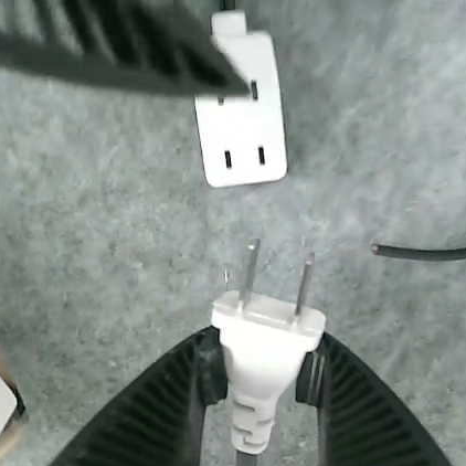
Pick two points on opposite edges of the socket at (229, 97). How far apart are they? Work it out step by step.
Physical size ~ 3.2 cm
Edges: (195, 102), (279, 92)
Apparent size = sqrt((279 - 195)**2 + (102 - 92)**2) = 85 px
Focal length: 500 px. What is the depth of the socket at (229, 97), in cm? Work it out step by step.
Depth = focal length * physical size / apparent size = 500 * 3.2 / 85 = 18.8 cm
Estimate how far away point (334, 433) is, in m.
0.096
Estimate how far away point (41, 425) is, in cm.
24.0
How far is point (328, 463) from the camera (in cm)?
8.9
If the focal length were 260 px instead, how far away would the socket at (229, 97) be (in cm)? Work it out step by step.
Depth = focal length * physical size / apparent size = 260 * 3.2 / 85 = 9.8 cm
